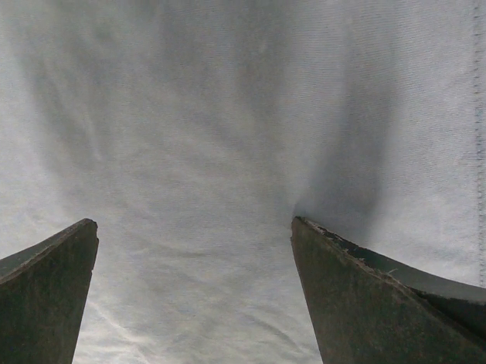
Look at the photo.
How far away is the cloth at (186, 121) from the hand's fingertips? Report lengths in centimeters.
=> Approximately 4.6 centimeters.
